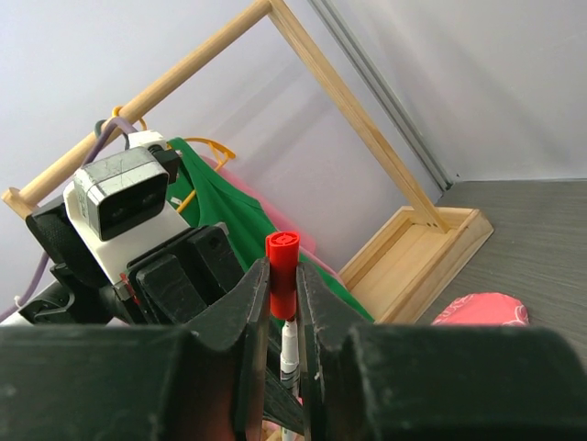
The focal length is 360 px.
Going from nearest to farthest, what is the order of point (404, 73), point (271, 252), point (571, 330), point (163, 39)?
1. point (271, 252)
2. point (571, 330)
3. point (163, 39)
4. point (404, 73)

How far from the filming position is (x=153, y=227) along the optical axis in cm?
22.2

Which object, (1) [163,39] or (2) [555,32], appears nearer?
(2) [555,32]

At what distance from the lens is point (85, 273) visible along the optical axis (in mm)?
262

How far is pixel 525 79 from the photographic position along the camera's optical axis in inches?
22.82

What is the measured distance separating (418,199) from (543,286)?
0.28 metres

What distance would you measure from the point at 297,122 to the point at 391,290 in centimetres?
42.1

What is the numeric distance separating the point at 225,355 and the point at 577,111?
70.8 cm

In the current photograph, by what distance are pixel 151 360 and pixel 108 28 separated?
33.03 inches

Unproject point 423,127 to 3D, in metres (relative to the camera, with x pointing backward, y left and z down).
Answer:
(-0.864, -0.325, -0.234)

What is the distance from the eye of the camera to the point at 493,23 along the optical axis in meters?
0.56

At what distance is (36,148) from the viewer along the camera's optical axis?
68.0cm

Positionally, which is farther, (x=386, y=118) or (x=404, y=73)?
(x=386, y=118)

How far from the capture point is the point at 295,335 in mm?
162

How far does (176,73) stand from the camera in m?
0.57

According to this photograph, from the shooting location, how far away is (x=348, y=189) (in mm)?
876

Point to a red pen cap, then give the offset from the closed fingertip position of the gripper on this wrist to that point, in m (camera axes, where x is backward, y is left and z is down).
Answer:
(282, 262), offset (0.016, 0.000, -0.004)

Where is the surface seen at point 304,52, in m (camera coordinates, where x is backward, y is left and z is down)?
(-0.631, -0.027, -0.302)
